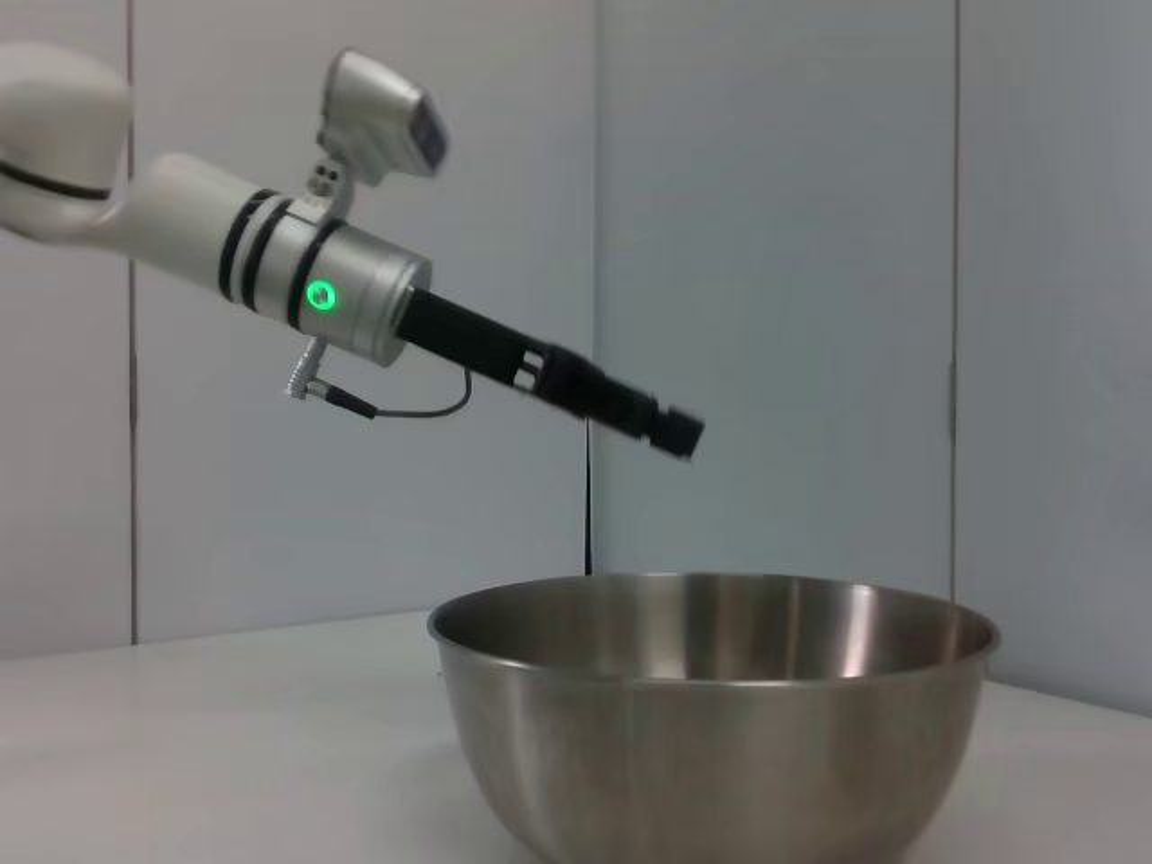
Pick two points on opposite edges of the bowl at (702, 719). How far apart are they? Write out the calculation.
Real size ≈ 19.0 cm
Edge pixels: (456, 719), (972, 719)
Size in pixels = 972 - 456 = 516 px
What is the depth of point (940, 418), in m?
0.751
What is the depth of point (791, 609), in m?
0.552
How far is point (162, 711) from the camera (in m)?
0.638
